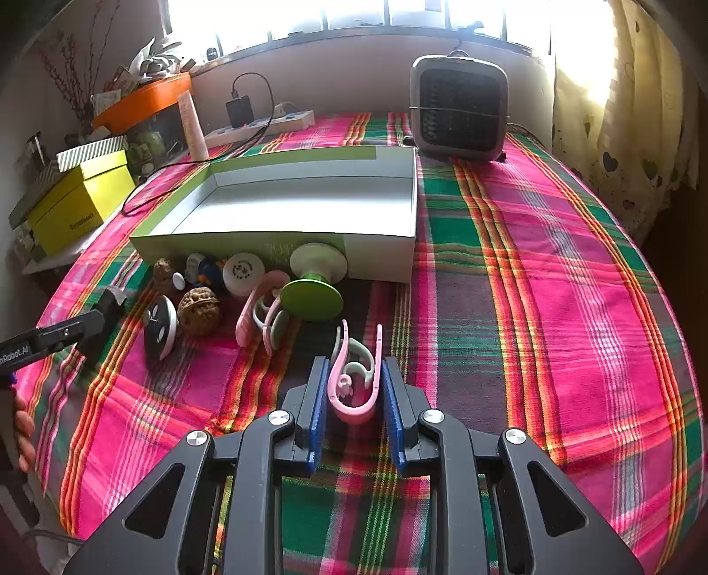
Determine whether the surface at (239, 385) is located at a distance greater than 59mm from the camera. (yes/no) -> yes
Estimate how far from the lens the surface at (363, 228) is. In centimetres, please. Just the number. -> 20.2
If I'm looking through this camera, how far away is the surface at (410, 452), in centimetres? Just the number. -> 6.5
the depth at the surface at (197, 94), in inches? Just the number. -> 19.1
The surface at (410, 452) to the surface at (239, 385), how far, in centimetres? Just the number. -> 9.8
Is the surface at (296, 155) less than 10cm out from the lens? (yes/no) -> no
